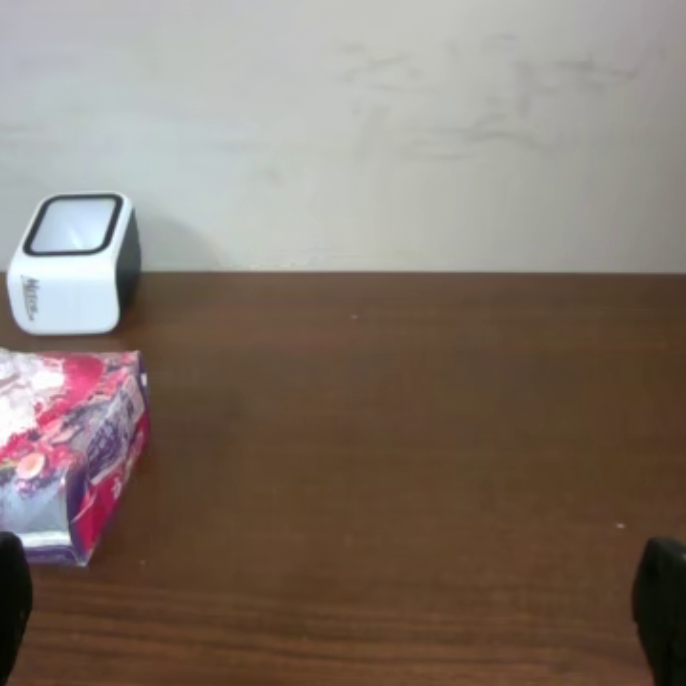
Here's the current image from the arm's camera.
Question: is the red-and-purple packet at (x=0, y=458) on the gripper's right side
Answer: Nope

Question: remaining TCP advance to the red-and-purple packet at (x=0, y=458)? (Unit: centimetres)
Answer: 16.9cm

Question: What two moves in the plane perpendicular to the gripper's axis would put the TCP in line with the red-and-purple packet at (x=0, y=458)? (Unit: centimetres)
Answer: 15.6cm to the left, 10.1cm down

